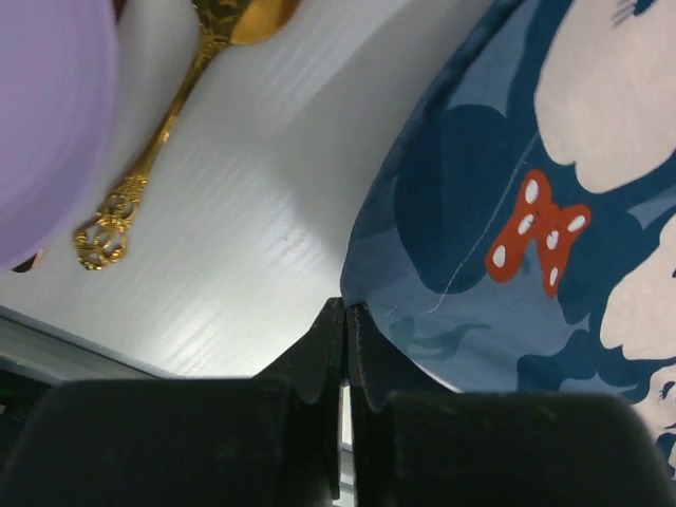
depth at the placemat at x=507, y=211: 194 mm
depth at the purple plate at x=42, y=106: 143 mm
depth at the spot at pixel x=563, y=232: 209 mm
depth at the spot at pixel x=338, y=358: 90 mm
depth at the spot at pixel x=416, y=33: 153 mm
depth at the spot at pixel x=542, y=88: 168 mm
